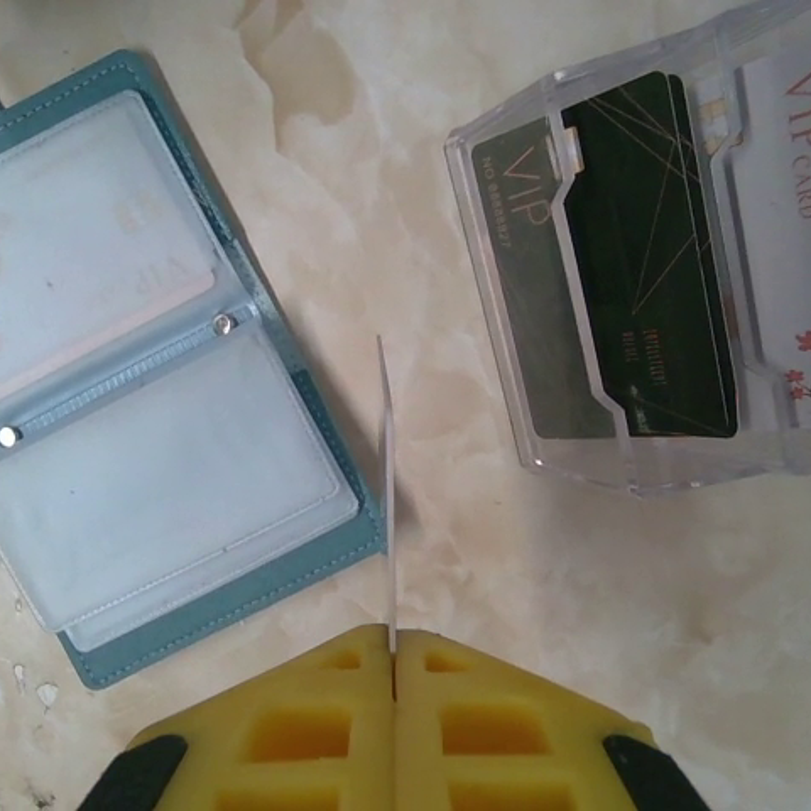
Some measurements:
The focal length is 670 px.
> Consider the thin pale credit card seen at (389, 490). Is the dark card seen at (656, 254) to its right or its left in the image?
Right
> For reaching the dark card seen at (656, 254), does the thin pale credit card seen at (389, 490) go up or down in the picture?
Up
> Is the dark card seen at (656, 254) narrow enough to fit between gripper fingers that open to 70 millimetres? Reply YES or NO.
YES
